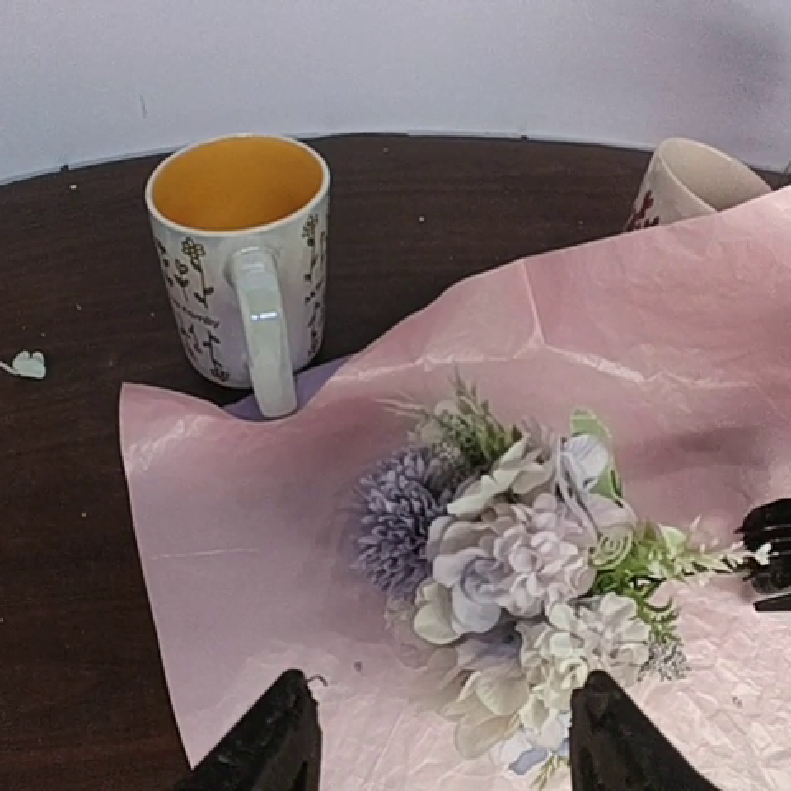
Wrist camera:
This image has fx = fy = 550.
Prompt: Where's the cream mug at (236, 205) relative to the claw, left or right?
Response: left

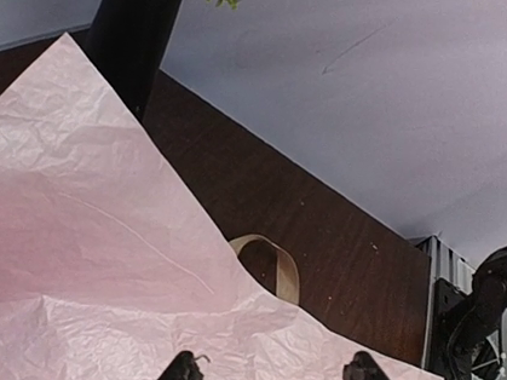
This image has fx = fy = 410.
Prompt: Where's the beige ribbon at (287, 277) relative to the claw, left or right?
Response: right

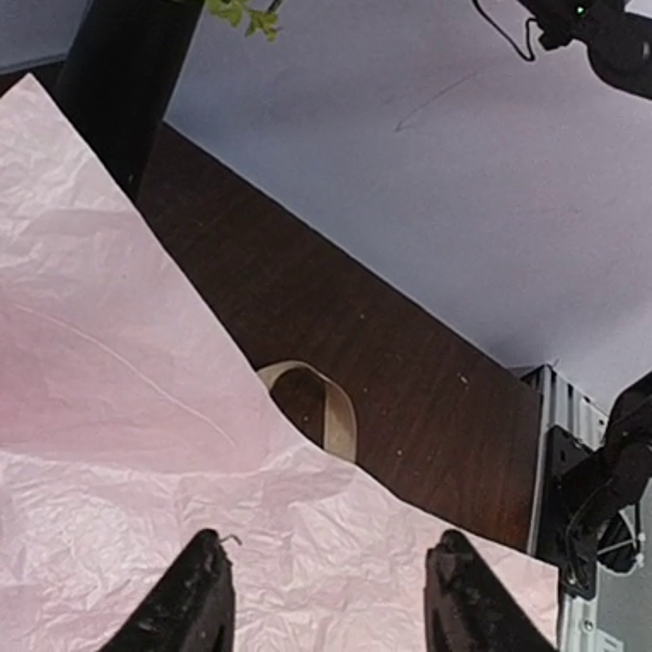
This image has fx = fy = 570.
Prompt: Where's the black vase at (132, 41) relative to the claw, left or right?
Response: left

